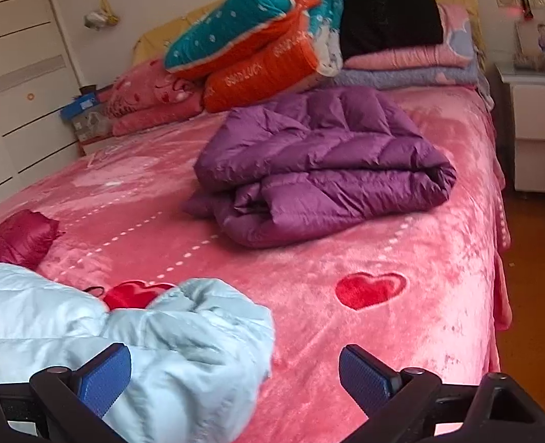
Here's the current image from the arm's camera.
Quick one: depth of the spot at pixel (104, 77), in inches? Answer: Around 92.7 inches.
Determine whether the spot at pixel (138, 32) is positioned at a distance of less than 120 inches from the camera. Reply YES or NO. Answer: YES
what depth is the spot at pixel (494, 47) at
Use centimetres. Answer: Its depth is about 125.7 centimetres.
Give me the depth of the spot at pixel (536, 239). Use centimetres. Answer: Looks like 108.5 centimetres.
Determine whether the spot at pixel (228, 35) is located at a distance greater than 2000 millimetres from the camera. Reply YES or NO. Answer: NO
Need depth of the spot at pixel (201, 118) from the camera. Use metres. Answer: The depth is 1.389 metres.
